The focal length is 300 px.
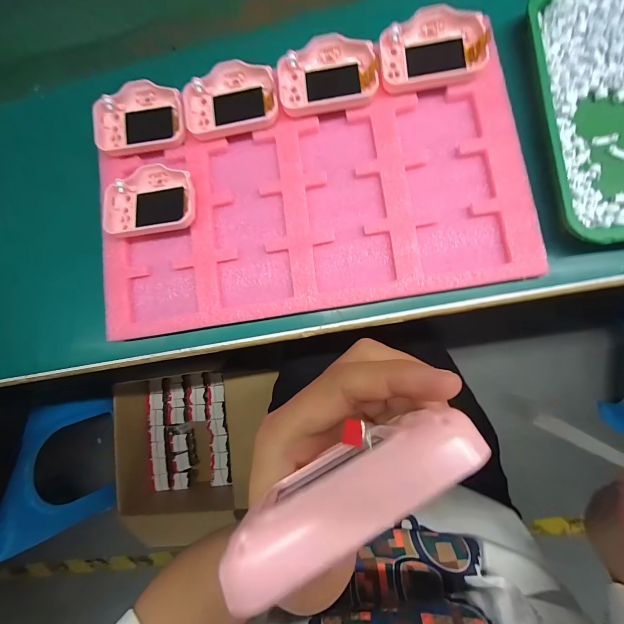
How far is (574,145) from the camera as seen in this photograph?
0.24 meters

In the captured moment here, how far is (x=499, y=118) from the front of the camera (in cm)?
24.8

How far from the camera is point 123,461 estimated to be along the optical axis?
2.872ft

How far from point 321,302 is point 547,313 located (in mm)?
1055

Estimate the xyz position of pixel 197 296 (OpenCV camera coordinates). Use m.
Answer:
(-0.102, -0.014, 0.266)

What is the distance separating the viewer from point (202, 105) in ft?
0.91

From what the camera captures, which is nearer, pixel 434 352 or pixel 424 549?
pixel 424 549

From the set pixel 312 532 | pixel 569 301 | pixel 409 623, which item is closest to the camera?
pixel 312 532

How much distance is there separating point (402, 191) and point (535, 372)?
1080 mm

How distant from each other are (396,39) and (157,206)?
258 millimetres

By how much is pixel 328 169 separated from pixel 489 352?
42.38 inches

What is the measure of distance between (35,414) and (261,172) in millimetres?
827

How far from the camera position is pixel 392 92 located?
0.26 metres

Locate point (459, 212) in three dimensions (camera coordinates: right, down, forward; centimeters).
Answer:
(12.2, -8.2, 24.7)

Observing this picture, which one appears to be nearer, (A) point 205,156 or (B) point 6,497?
(A) point 205,156

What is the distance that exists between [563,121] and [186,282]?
0.34 meters

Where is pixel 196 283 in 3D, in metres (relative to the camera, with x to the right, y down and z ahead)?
(-0.104, -0.026, 0.267)

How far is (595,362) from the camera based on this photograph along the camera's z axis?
0.91 meters

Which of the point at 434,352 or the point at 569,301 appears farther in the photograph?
the point at 569,301

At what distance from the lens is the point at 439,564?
26.8cm

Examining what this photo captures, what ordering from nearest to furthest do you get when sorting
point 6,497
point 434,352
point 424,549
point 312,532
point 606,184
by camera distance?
1. point 312,532
2. point 606,184
3. point 424,549
4. point 434,352
5. point 6,497

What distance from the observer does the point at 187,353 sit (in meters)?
0.28

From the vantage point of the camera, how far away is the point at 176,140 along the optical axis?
278 mm
